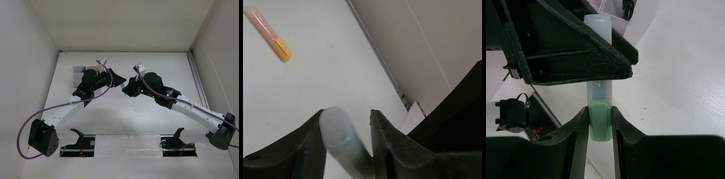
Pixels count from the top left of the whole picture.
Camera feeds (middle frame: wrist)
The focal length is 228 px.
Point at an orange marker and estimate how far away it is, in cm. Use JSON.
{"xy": [268, 34], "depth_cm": 43.0}
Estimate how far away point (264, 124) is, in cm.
37.7
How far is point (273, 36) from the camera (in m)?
0.43
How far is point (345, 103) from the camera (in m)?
0.55
